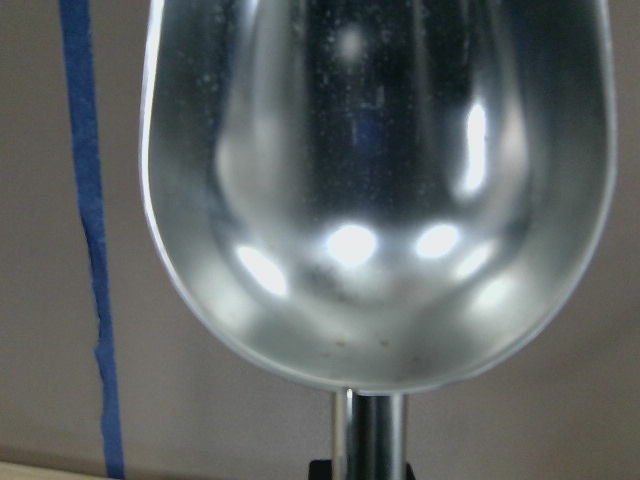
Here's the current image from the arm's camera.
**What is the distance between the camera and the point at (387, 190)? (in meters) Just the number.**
0.131

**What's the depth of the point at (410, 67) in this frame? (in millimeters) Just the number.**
128

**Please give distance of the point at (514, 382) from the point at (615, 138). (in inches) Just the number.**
4.2

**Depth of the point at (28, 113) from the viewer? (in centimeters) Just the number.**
15.8

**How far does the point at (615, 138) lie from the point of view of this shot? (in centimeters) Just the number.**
14.4

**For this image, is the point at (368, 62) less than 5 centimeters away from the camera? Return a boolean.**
False

